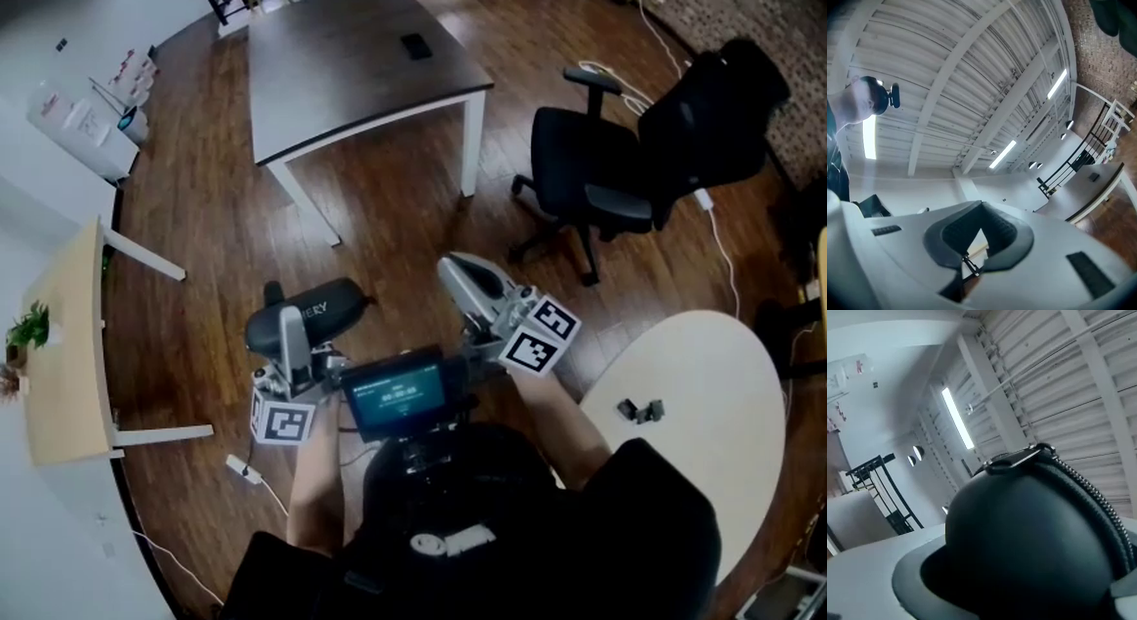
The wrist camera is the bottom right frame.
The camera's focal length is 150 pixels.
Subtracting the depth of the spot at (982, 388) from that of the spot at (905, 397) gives 5.6 ft.
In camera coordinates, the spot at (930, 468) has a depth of 25.2 ft.
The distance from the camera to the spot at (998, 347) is 6.5 ft.
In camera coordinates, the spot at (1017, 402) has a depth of 7.3 ft.
